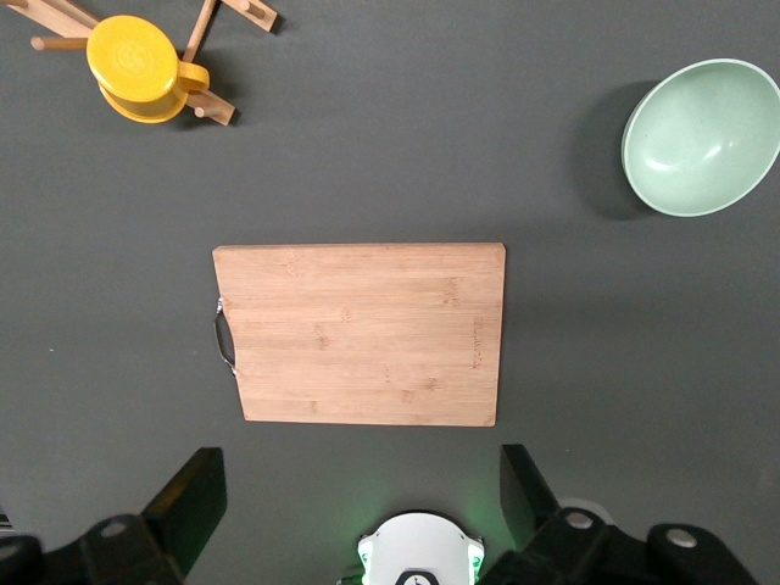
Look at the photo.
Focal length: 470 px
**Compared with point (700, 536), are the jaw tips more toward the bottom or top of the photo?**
The jaw tips are nearer the top of the photo than point (700, 536).

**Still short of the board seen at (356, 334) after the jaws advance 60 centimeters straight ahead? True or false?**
False.

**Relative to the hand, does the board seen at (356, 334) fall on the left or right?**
That's left.

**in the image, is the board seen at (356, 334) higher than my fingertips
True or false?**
True.

